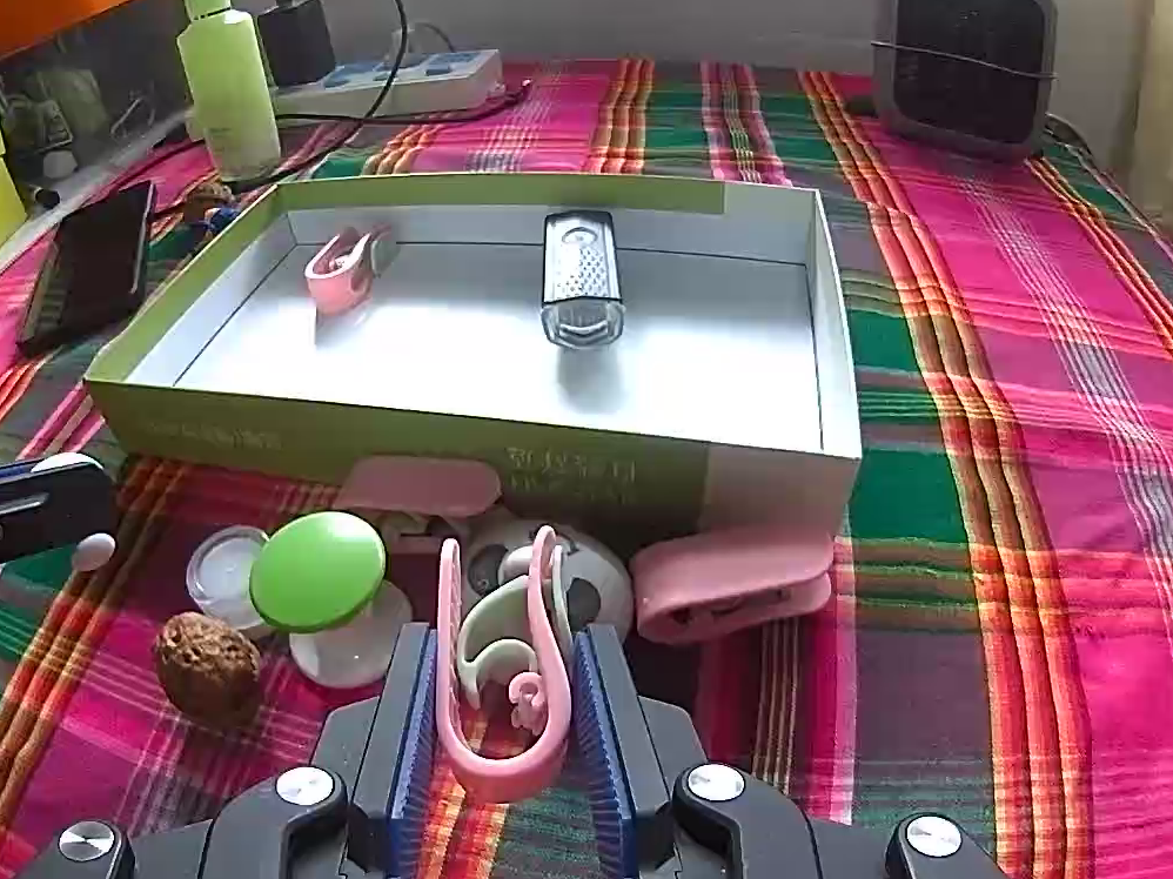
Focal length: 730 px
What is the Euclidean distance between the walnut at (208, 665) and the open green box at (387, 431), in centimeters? 7.6 centimeters
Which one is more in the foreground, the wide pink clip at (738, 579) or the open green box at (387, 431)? the wide pink clip
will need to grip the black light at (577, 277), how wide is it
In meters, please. 0.026 meters
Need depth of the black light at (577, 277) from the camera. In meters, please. 0.239 meters
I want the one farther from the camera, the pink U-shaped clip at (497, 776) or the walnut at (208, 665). the walnut
